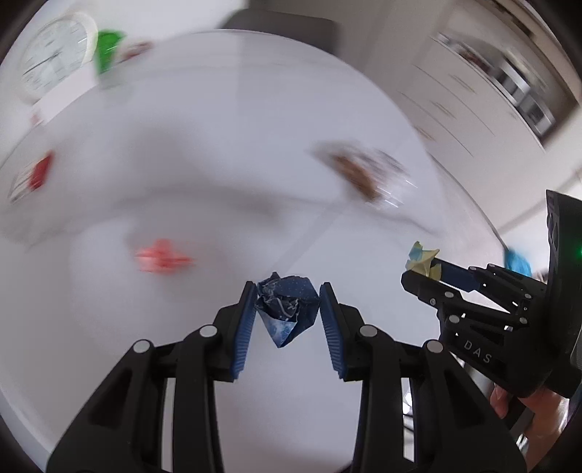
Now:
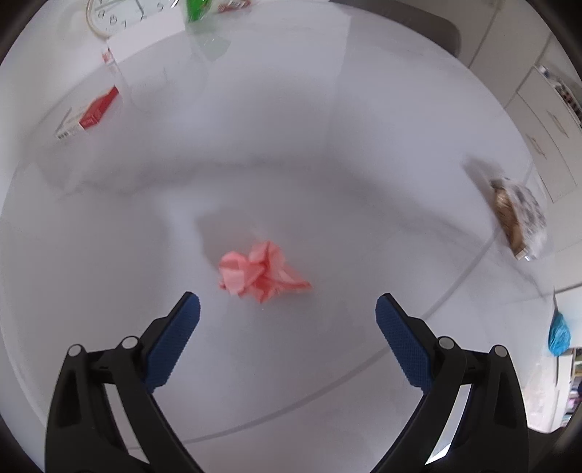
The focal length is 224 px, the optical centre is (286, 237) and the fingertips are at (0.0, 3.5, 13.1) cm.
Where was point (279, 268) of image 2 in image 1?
[173, 252]
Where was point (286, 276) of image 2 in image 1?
[177, 255]
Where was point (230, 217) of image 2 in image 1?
[142, 231]
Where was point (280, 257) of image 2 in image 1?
[173, 246]
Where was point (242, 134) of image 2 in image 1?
[143, 174]
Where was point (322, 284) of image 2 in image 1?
[203, 258]
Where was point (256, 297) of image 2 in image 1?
[160, 271]
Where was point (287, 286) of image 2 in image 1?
[179, 261]
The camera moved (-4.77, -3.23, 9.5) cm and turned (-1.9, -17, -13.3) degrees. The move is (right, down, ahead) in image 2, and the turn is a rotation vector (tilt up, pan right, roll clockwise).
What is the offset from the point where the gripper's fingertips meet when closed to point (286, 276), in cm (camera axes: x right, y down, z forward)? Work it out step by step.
In image 1: (177, 255)
Lens distortion: small
With the camera's turn undone = (177, 255) rotated by (1.9, 17, 13.3) degrees = (250, 230)
Disparity in y = 230 − 276 = -46 px
Pixels from centre = 230 − 237 = -7 px
Depth = (focal length × move down − pixels from centre × move ahead) / disparity = (224 × (-3.23) − (-7) × 9.5) / (-46) = (-723.52 − (-66.5)) / (-46) = -657.02 / (-46) = 14.3 cm
Right of the camera = (x − centre x) × depth / focal length = (286 − 286) × 14.3 / 224 = 0.0 cm
Down from the camera = (y − centre y) × depth / focal length = (276 − 237) × 14.3 / 224 = 2.5 cm
Offset = (right, down, depth) − fingertips = (0.0, 2.5, 14.3) − (0.0, 3.5, 13.1) = (0.0, -1.0, 1.2) cm
Between the fingers? maybe
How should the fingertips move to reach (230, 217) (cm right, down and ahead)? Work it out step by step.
In image 1: (142, 231)
Lens distortion: too large to triangulate
Depth ≈ 16.6 cm
Right of the camera = (x − centre x) × depth / focal length = (230 − 286) × 16.6 / 224 = -4.2 cm
Down from the camera = (y − centre y) × depth / focal length = (217 − 237) × 16.6 / 224 = -1.5 cm
Offset = (right, down, depth) − fingertips = (-4.2, -1.5, 16.6) − (0.0, 3.5, 13.1) = (-4.2, -5.0, 3.5) cm
Between the fingers? no
